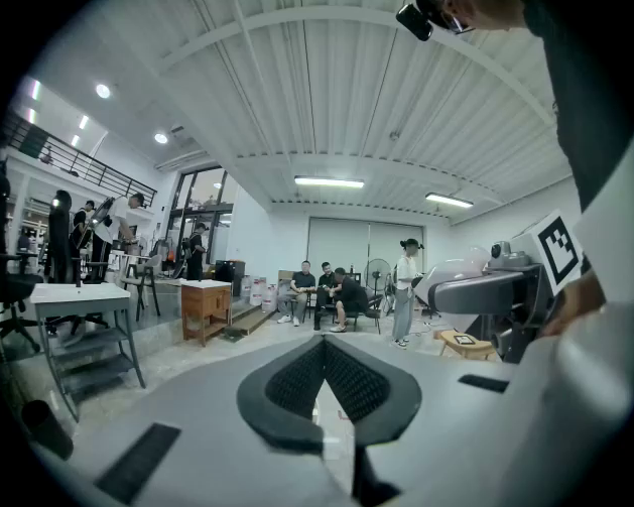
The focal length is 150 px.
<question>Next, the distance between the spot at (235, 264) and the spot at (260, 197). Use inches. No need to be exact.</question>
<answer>About 68 in apart.</answer>
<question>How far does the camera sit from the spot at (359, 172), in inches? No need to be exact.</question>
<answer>Around 99 in.</answer>
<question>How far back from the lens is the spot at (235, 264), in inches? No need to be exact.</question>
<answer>Maybe 131 in.</answer>
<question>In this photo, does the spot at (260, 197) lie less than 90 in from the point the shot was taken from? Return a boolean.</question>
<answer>False</answer>
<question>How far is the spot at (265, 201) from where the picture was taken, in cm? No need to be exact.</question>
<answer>Somewhere near 377 cm.</answer>
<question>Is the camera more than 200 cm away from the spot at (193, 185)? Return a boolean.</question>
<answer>True</answer>
